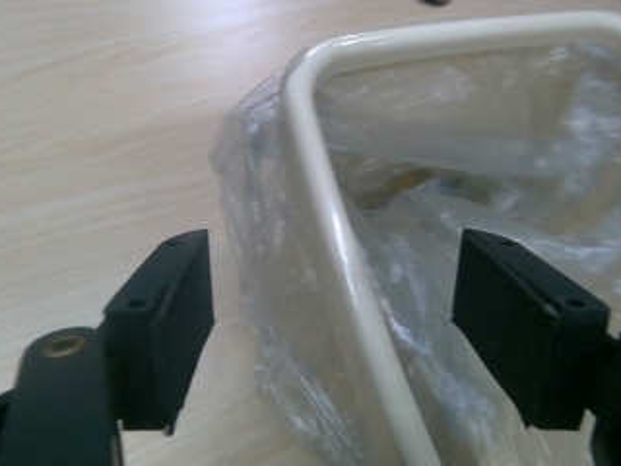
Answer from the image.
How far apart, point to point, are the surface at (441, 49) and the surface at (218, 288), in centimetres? approx 17.6 centimeters
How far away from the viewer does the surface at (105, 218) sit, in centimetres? I'd say 26.1 centimeters.
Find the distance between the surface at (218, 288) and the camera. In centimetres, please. Looks like 25.7 centimeters.
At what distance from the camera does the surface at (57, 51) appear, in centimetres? The camera is 30.8 centimeters from the surface at (57, 51).
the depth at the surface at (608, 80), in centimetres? About 19.4 centimeters from the camera.
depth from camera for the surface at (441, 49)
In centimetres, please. That's 17.6 centimeters.
